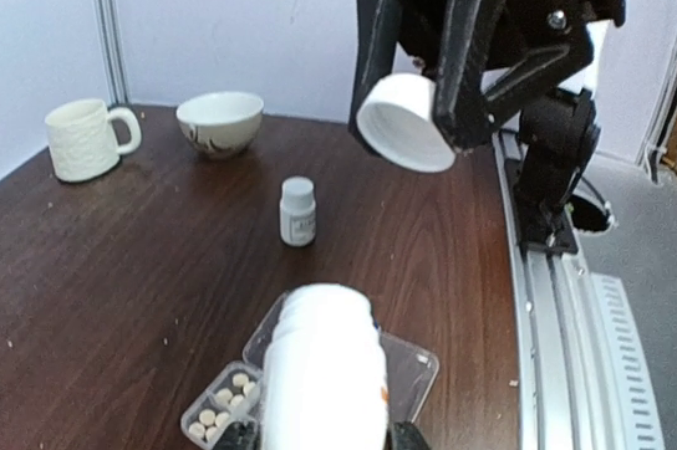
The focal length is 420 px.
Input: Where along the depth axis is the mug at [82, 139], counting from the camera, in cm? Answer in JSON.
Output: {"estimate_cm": 47.4}
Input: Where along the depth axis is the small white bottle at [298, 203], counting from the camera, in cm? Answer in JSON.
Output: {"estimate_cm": 37.7}
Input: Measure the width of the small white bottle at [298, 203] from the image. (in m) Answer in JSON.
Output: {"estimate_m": 0.032}
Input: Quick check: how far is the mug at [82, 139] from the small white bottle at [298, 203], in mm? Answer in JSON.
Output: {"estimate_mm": 314}
